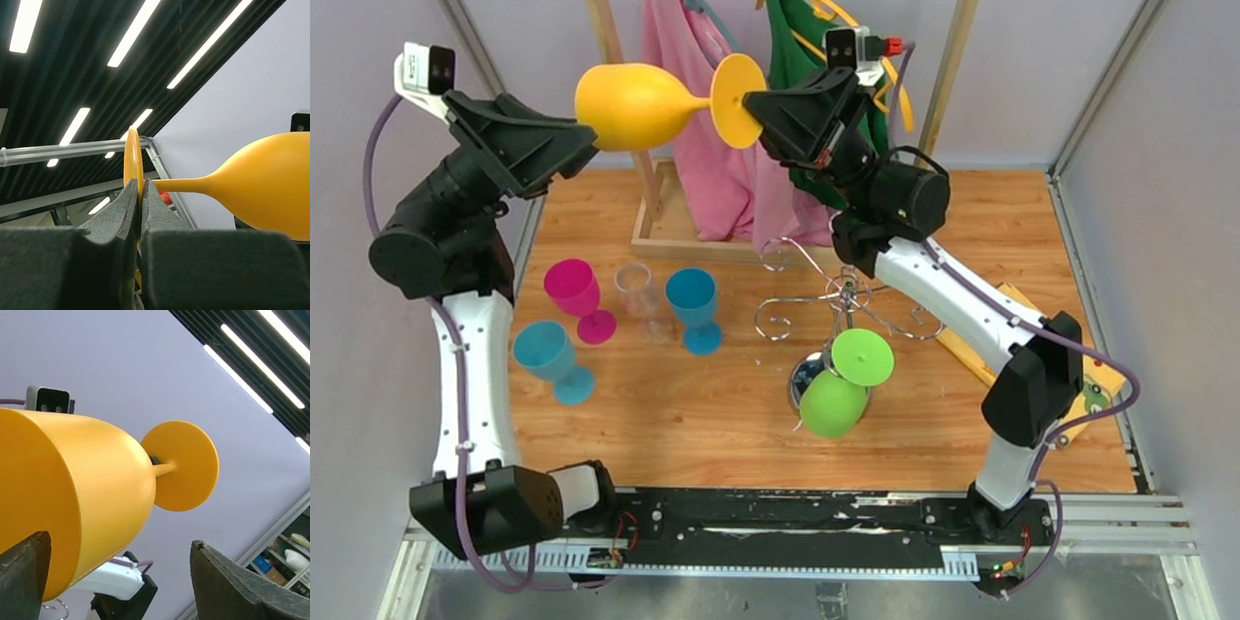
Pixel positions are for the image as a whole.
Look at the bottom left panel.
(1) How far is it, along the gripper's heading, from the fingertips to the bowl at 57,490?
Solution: 1.5 cm.
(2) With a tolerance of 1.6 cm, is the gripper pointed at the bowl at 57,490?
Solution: No.
